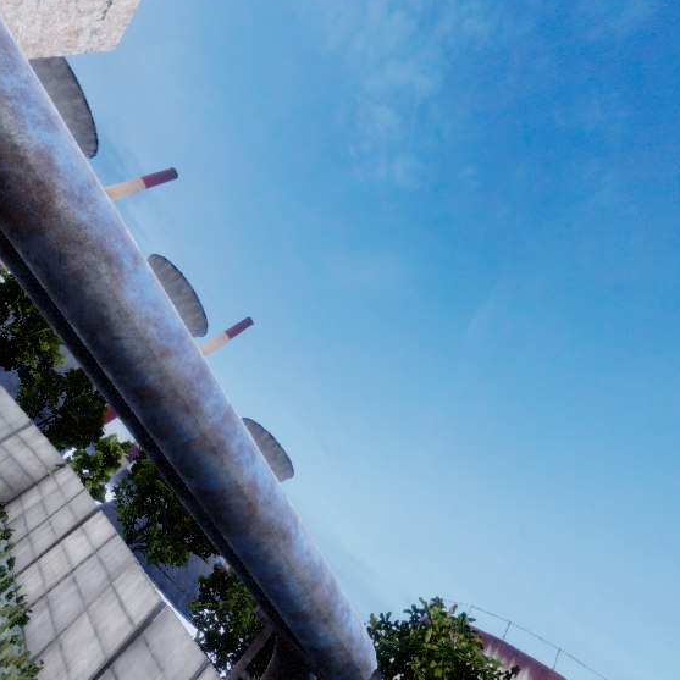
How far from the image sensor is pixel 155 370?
97.0 inches

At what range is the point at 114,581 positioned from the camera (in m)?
13.8

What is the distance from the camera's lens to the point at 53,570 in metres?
15.9

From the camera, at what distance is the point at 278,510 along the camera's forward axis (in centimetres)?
314

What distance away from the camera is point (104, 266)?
2242 millimetres

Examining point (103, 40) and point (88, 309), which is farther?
point (103, 40)

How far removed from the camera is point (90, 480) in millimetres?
26148

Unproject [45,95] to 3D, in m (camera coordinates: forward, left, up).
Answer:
(2.14, 1.62, 1.34)

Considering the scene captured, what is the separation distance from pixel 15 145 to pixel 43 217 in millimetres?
352

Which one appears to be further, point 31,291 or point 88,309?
point 31,291

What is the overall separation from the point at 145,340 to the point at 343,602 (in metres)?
3.08

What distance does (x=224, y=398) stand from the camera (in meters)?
2.86

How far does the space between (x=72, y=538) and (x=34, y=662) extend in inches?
226

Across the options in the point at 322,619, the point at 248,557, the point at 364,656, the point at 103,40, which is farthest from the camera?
the point at 103,40

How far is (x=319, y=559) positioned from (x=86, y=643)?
13541mm

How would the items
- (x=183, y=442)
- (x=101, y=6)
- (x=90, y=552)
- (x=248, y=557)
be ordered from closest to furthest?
(x=183, y=442) → (x=248, y=557) → (x=101, y=6) → (x=90, y=552)

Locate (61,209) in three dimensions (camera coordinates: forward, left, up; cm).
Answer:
(210, 150, 70)

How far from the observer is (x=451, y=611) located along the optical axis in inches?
391

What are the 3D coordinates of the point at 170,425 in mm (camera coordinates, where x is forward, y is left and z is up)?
(2590, 1129, -566)

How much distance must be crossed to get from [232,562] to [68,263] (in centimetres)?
326

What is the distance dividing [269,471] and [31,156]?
8.29 feet

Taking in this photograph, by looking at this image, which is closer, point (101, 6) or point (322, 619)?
point (322, 619)

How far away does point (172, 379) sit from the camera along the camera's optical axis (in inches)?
99.3
